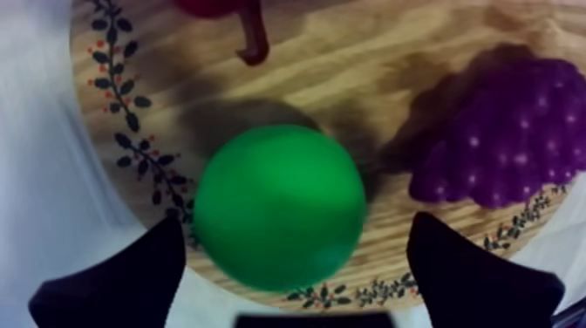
If I'm looking through this camera, how far away is the wooden board @ (296, 73)? (in millimetres) Answer in JSON.
Answer:
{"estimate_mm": 155}
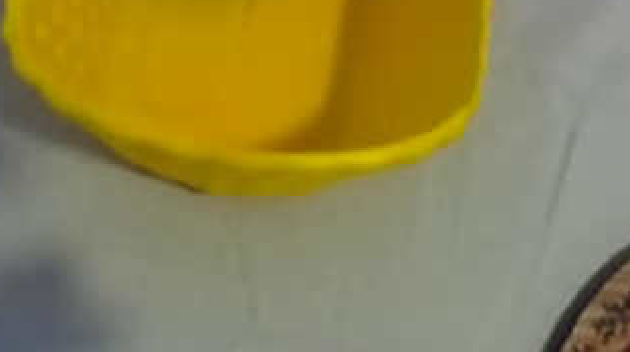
If I'm looking through this camera, how far away is the yellow basket @ (430, 40)? (in millimetres) Answer in JSON.
Answer:
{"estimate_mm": 351}
